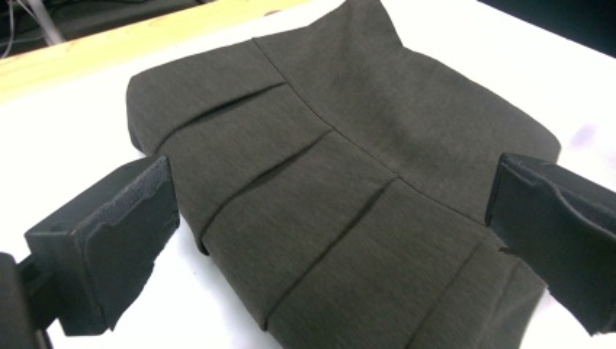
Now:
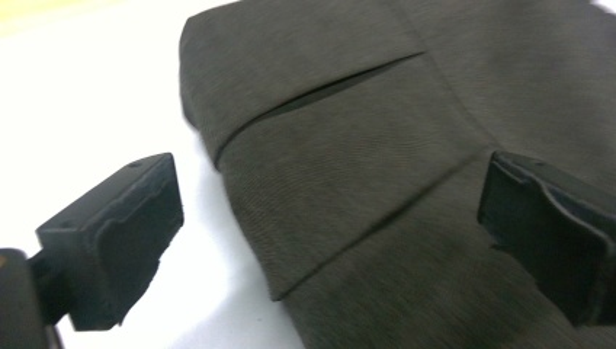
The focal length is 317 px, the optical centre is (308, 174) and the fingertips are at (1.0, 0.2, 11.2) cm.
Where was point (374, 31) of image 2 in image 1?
[252, 72]
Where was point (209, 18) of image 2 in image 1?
[145, 75]
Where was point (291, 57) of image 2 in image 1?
[199, 91]
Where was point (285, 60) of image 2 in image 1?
[195, 93]
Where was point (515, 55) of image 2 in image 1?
[345, 78]
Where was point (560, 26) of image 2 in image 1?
[368, 59]
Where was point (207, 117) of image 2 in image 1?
[146, 134]
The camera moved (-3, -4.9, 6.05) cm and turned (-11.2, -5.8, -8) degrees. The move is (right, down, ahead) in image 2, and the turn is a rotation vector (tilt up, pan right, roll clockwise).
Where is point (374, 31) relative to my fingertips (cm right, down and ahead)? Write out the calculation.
Same point in image 1: (252, 72)
Lens distortion: small
With the camera's turn undone = (252, 72) rotated by (11.2, 5.8, 8) degrees = (301, -6)
Parallax in x = 301 - 374 = -73 px
Pixels from centre = 301 - 308 = -7 px
Depth = (focal length * move right - pixels from centre * move ahead) / parallax = (317 * (-3) - (-7) * 6.05) / (-73) = (-951 - (-42.35)) / (-73) = -908.65 / (-73) = 12.4 cm
Right of the camera = (x - centre x) * depth / focal length = (374 - 308) * 12.4 / 317 = 2.6 cm
Down from the camera = (y - centre y) * depth / focal length = (31 - 174) * 12.4 / 317 = -5.6 cm
From the fingertips = (right, down, depth) - fingertips = (2.6, -5.6, 12.4) - (1.0, 0.2, 11.2) = (1.6, -5.8, 1.2) cm
Between the fingers? no
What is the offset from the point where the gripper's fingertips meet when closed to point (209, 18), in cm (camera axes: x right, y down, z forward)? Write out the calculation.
Same point in image 1: (145, 75)
Lens distortion: small
With the camera's turn undone = (145, 75) rotated by (11.2, 5.8, 8) degrees = (191, -13)
Parallax in y = -13 - 18 = -31 px
Pixels from centre = -13 - 174 = -187 px
Depth = (focal length * move down - pixels from centre * move ahead) / parallax = (317 * (-4.9) - (-187) * 6.05) / (-31) = (-1553.3 - (-1131.35)) / (-31) = -421.95 / (-31) = 13.6 cm
Right of the camera = (x - centre x) * depth / focal length = (209 - 308) * 13.6 / 317 = -4.2 cm
Down from the camera = (y - centre y) * depth / focal length = (18 - 174) * 13.6 / 317 = -6.7 cm
From the fingertips = (right, down, depth) - fingertips = (-4.2, -6.7, 13.6) - (1.0, 0.2, 11.2) = (-5.2, -6.9, 2.4) cm
Between the fingers? no
